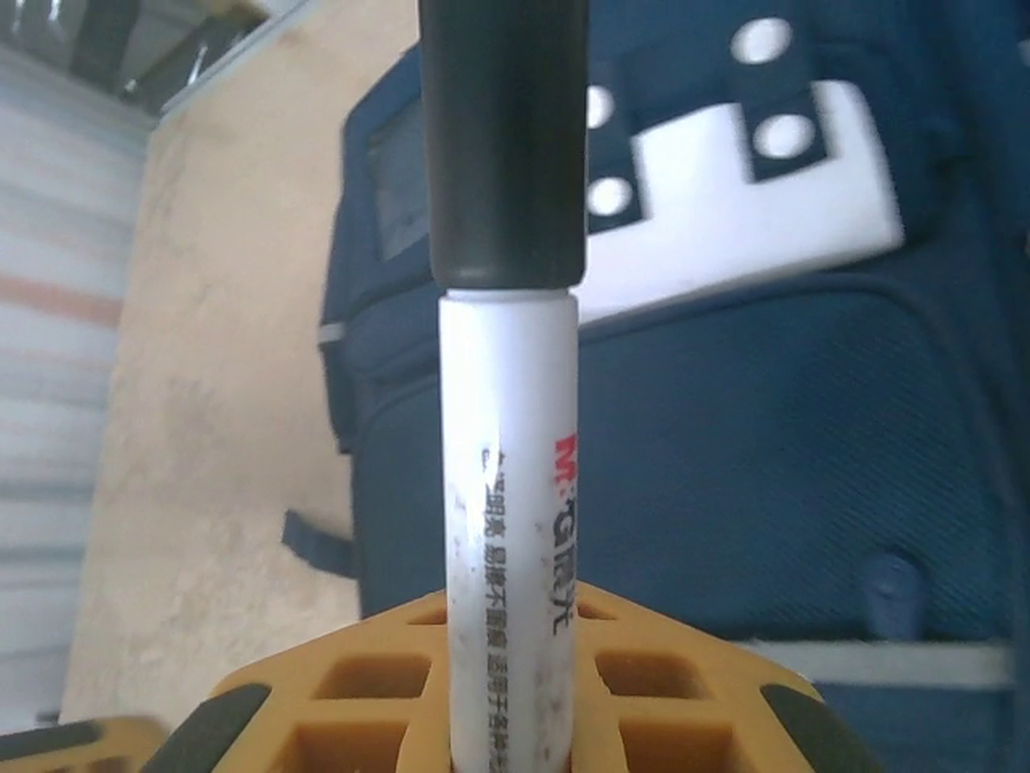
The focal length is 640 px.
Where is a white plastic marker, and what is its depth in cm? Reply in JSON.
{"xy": [502, 60], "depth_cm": 4.6}
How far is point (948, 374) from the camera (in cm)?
16.2
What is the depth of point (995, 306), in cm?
16.4
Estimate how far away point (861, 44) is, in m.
0.199
